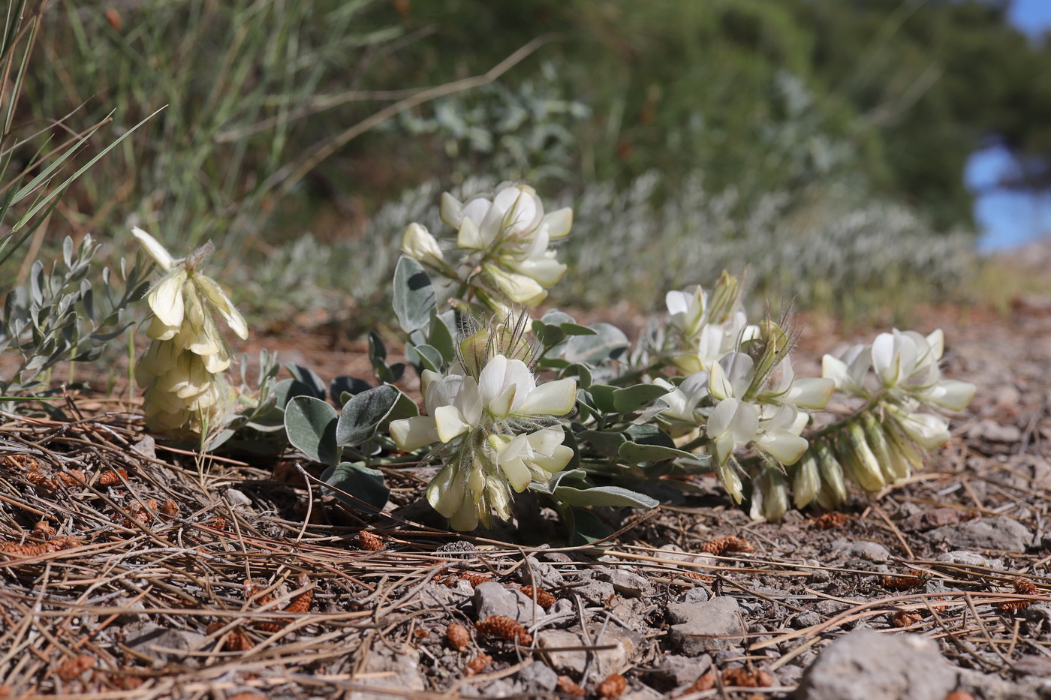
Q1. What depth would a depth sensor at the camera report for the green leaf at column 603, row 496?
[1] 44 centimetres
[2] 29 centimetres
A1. 2

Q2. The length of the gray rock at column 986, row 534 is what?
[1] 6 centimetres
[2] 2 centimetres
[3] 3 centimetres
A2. 3

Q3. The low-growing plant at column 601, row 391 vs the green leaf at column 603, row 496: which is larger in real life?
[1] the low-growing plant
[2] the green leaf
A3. 1

